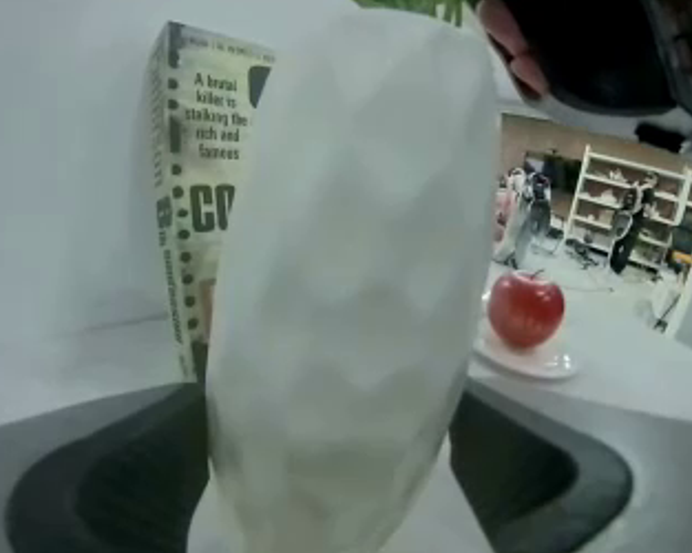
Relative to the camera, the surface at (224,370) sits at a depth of 70 millimeters.
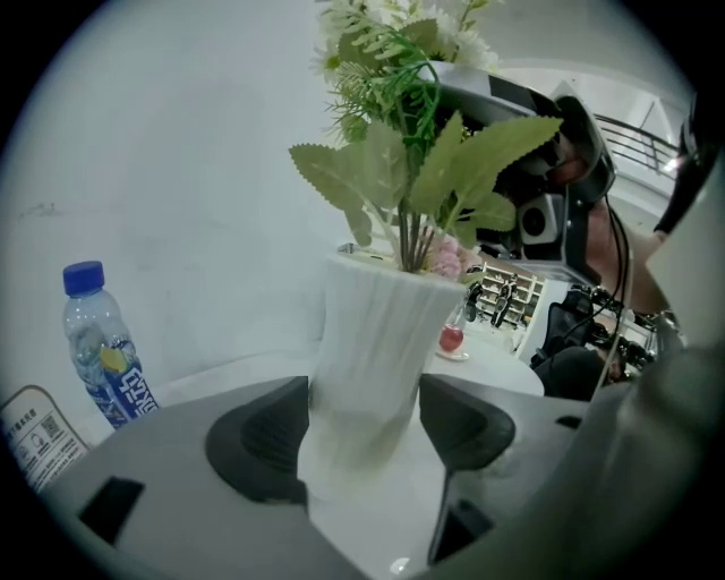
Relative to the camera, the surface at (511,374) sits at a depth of 416 millimeters.
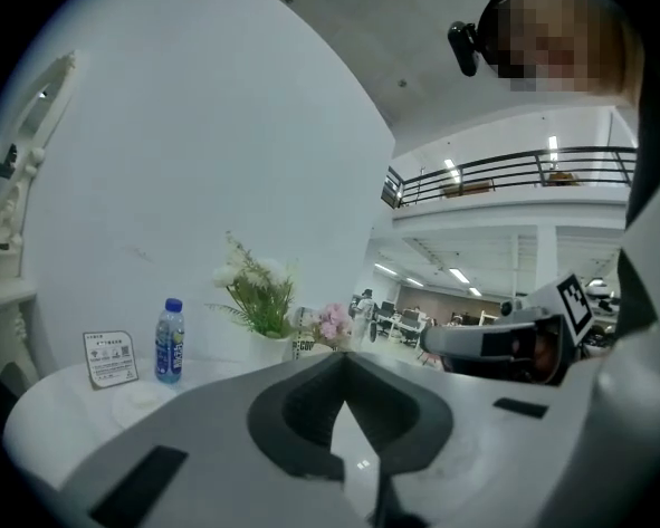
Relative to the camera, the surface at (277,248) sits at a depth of 568 millimeters.
